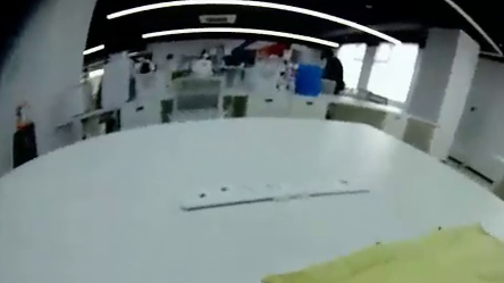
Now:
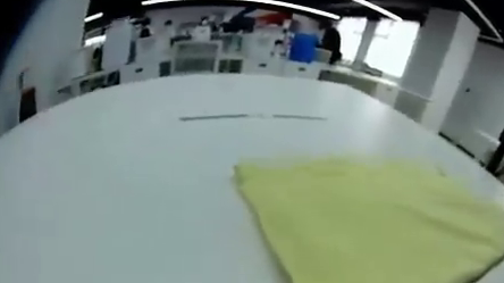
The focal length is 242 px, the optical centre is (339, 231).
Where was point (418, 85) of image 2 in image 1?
[424, 110]
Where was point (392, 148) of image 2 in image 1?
[452, 225]
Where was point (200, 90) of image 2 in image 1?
[205, 146]
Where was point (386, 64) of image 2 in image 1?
[389, 90]
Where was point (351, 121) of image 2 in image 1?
[395, 186]
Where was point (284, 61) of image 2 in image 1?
[290, 95]
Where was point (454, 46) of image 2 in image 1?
[456, 65]
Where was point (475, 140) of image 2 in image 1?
[488, 162]
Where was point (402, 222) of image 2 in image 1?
out of view
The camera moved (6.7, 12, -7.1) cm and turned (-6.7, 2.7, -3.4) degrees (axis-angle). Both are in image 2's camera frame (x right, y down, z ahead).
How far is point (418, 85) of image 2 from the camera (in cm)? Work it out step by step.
Match in image 1: (424, 110)
Lens distortion: too large to triangulate
Depth by eye: about 365.0 cm
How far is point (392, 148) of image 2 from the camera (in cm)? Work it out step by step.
Match in image 1: (452, 225)
Lens distortion: too large to triangulate
Depth by eye: about 44.3 cm
